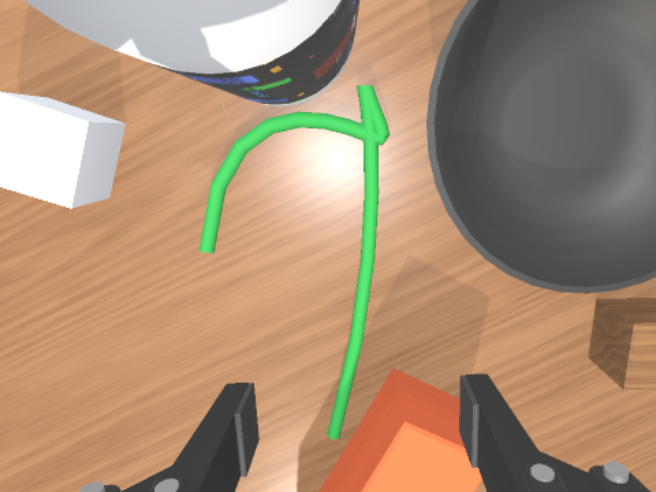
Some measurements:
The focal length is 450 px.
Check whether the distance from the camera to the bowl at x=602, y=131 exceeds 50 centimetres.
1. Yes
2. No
2.

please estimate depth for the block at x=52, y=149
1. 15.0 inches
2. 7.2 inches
2.

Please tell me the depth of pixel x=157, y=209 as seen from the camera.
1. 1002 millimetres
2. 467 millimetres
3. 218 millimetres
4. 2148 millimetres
3.

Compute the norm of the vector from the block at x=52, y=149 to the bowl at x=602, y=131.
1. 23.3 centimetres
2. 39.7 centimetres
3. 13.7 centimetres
1.

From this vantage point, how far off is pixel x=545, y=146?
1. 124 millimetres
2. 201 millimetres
2.

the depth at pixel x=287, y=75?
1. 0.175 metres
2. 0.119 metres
2.

